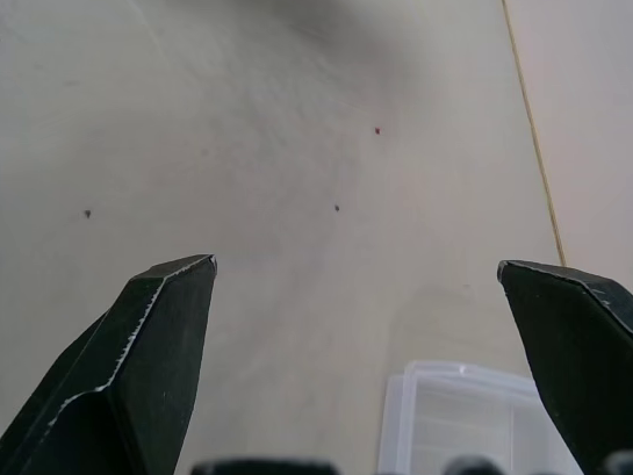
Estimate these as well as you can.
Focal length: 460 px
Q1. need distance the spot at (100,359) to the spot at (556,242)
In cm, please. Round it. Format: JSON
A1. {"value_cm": 33}

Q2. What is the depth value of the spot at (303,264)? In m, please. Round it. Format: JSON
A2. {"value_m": 0.21}

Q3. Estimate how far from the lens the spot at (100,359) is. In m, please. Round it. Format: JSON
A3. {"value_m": 0.06}

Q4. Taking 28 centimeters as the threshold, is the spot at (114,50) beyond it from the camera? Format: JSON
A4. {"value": false}

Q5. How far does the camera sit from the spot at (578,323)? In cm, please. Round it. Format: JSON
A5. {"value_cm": 8}

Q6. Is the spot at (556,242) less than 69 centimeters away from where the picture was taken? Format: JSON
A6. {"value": true}

